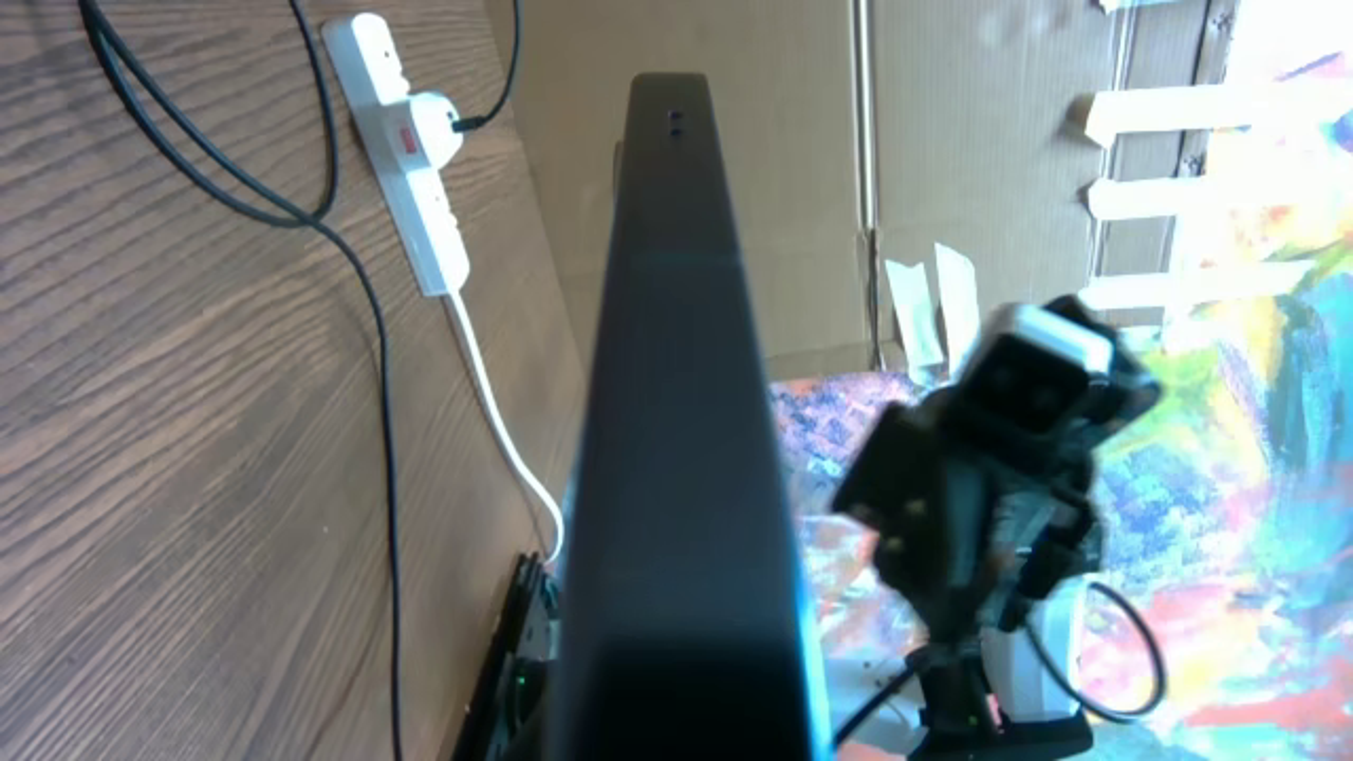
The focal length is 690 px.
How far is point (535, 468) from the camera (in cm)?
77.5
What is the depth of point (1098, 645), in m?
1.342
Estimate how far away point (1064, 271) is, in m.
0.958
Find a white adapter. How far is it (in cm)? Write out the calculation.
Pixel: (411, 140)
Endpoints: (373, 164), (452, 133)
Apparent span = √((452 − 373)² + (164 − 133)²) = 85 px
True span ≈ 6.2 cm
Distance = focal length × true span / apparent span = 690 × 6.2 / 85 = 50.3 cm
